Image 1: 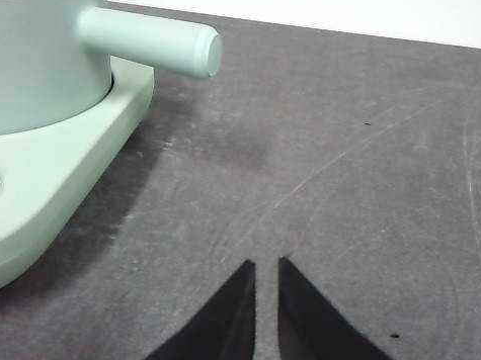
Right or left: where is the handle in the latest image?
Left.
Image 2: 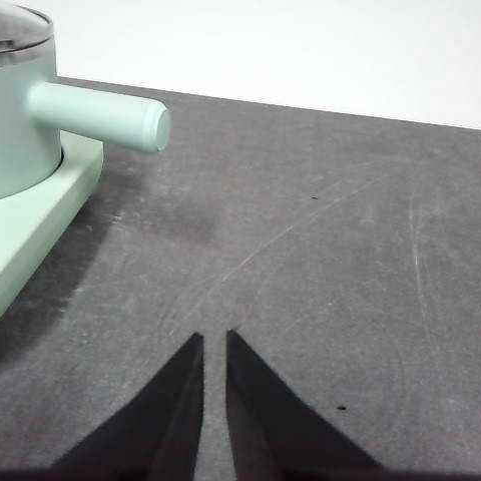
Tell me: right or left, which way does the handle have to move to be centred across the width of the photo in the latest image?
Right.
